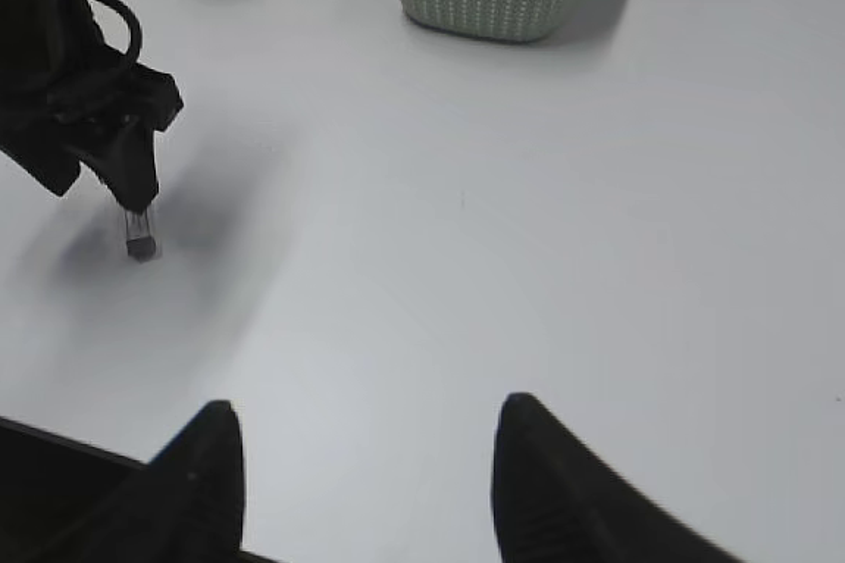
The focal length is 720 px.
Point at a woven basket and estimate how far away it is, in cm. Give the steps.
Location: (487, 8)
Endpoints: (406, 10), (569, 10)
Apparent size = 569 - 406 = 163 px
Real size ≈ 11.5 cm
Distance = focal length · real size / apparent size = 720 · 11.5 / 163 = 50.8 cm
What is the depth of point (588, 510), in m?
0.08
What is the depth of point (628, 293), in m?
0.40
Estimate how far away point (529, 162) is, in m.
0.46
